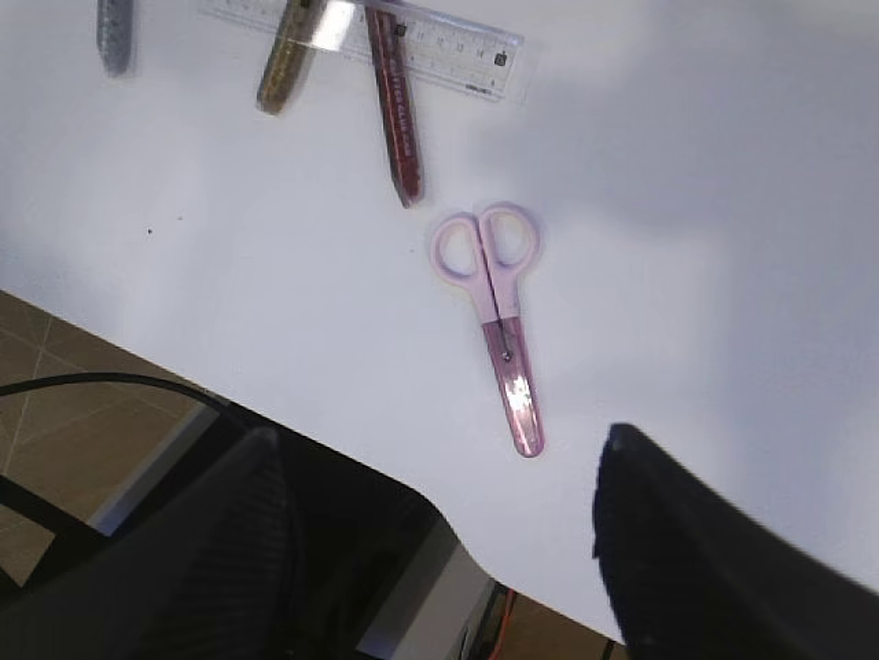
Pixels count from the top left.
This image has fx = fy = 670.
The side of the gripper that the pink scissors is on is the right.
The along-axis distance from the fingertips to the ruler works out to 0.245m.
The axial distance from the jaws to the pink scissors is 0.198m.
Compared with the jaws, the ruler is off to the right.
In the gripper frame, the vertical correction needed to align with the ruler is 0.049m up.
